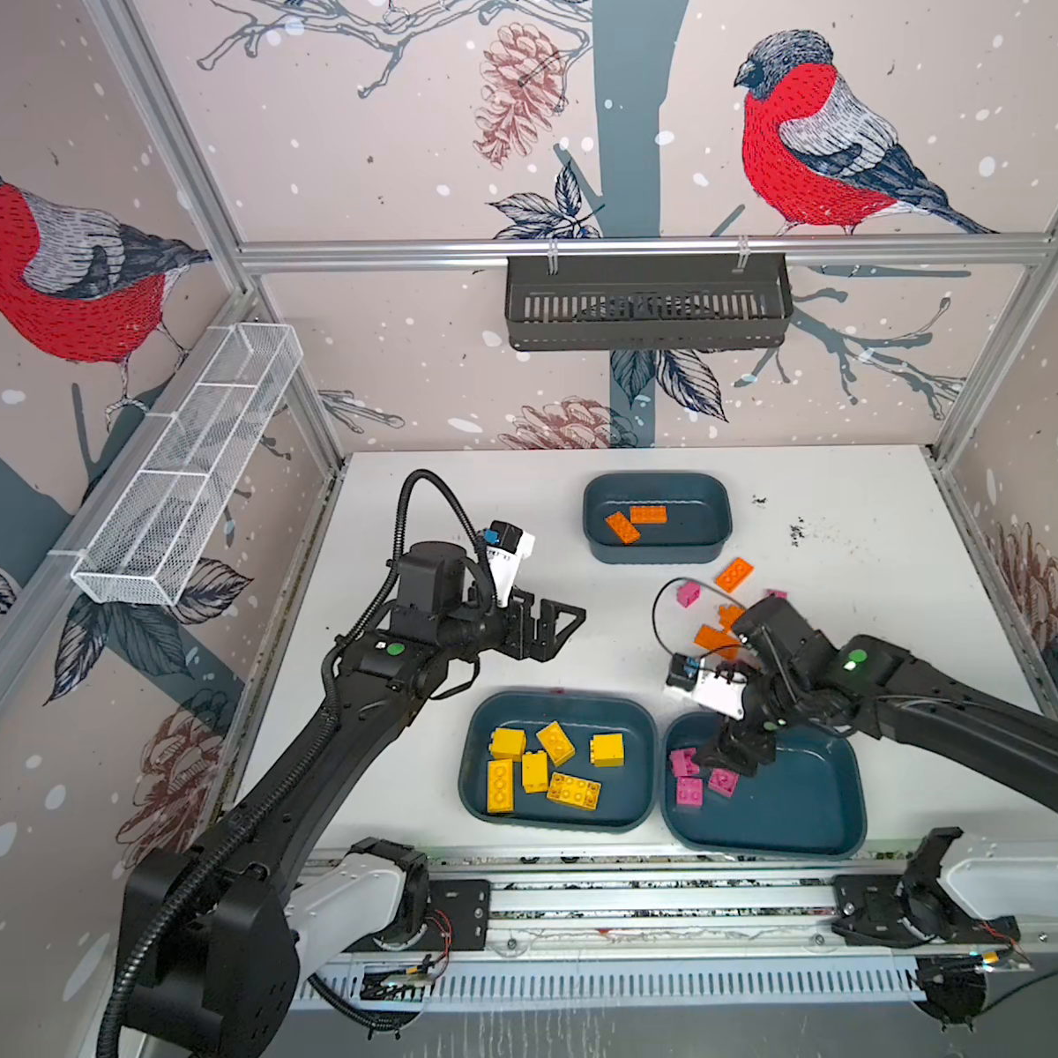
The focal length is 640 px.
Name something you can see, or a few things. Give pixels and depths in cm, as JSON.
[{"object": "yellow tall lego brick", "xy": [535, 764], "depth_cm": 84.2}, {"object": "yellow square lego brick", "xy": [607, 749], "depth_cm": 85.0}, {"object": "yellow long lego brick", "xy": [500, 773], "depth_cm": 85.1}, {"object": "yellow flat lego brick", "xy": [552, 738], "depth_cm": 87.6}, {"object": "aluminium mounting rail", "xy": [628, 916], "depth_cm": 75.4}, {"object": "black hanging wire basket", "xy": [586, 302], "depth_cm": 110.3}]
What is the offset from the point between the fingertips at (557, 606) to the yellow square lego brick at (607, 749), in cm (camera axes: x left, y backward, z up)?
-6.2, -4.5, -19.8
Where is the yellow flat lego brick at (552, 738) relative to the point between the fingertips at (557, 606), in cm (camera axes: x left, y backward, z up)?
1.3, -7.1, -19.2
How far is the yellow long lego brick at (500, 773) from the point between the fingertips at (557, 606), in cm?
24.7
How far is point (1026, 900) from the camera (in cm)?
55.7
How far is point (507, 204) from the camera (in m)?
0.950
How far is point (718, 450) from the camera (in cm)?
127.7
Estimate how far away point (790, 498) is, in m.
1.191
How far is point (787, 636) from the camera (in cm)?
63.8
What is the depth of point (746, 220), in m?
0.962
